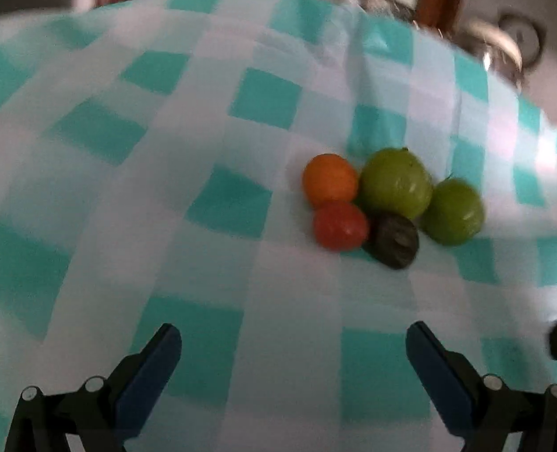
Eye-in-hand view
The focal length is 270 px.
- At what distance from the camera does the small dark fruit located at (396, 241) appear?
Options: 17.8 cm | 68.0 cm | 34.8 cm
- 17.8 cm
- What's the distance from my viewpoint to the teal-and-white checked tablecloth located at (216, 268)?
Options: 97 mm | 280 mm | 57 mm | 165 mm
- 165 mm
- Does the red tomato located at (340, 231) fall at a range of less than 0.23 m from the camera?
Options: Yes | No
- Yes
